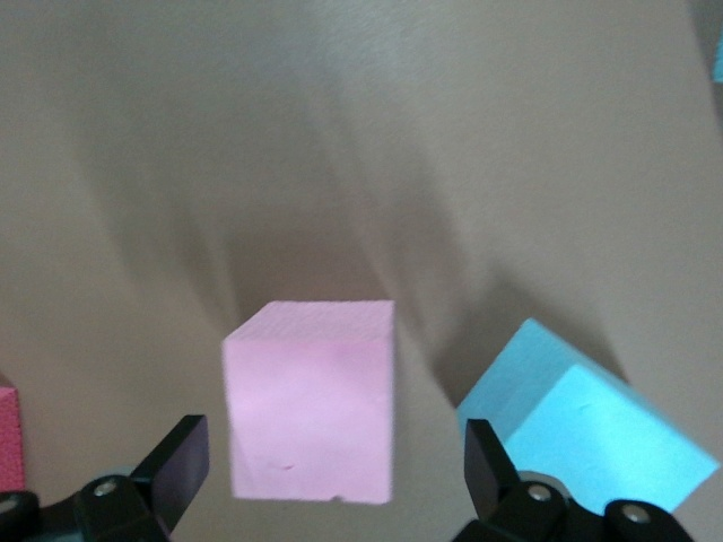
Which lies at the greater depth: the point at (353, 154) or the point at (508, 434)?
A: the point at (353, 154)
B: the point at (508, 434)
A
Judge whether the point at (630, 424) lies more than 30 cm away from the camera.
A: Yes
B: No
B
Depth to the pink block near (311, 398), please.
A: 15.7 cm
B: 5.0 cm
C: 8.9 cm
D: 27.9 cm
A
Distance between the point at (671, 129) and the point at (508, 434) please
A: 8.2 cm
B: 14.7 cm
B
